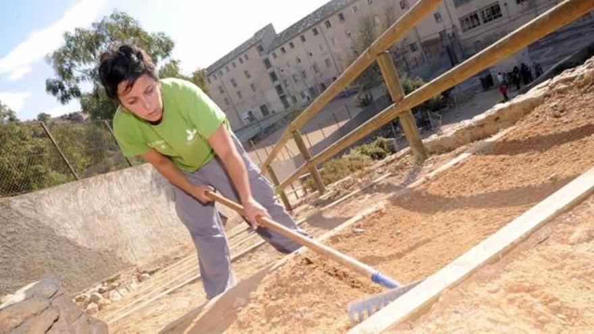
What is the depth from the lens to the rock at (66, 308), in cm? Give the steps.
Edges: (55, 297), (77, 319)
True size across the view: about 20.6 cm
Apparent size = sqrt((77 - 55)^2 + (319 - 297)^2) = 31 px
Focal length: about 390 px
Depth = focal length * true size / apparent size = 390 * 20.6 / 31 = 259.2 cm
